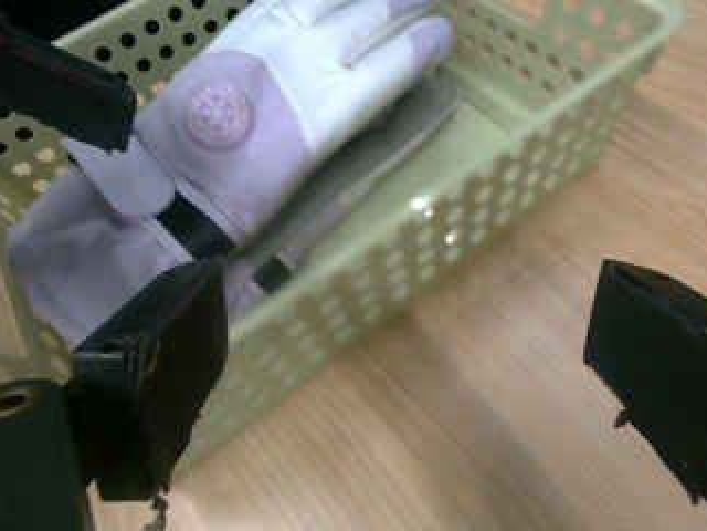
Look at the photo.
For the round embossed badge @ (x=217, y=111), the width is 3cm.
From the camera's viewpoint, the closer of the round embossed badge @ (x=217, y=111) and the basket @ (x=551, y=58) is the round embossed badge.
